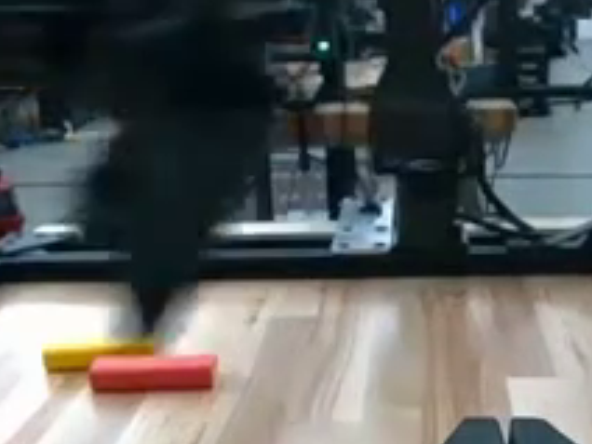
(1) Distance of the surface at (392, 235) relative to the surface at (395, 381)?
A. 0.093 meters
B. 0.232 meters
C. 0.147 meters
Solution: B
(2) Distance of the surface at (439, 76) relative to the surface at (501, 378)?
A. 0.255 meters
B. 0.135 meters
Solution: A
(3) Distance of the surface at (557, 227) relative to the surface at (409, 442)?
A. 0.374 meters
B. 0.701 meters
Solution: A
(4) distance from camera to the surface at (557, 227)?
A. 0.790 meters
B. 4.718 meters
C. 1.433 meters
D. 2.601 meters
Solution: A
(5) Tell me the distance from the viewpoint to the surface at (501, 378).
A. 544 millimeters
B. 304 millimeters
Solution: A
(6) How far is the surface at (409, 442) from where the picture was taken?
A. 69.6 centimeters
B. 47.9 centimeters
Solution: B
